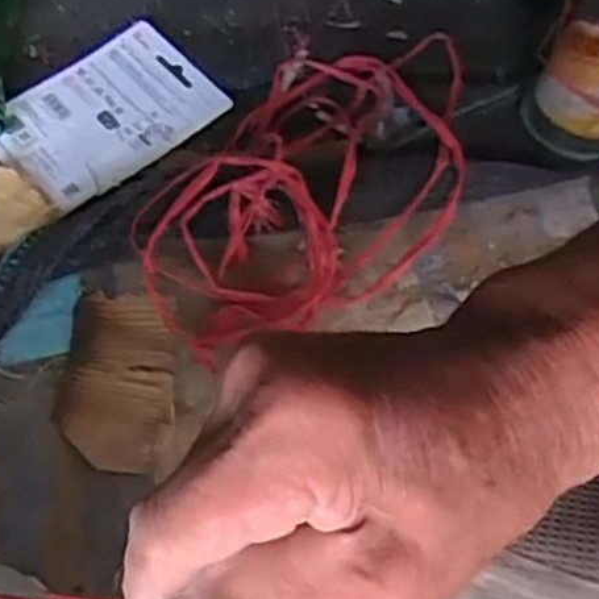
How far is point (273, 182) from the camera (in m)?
0.53
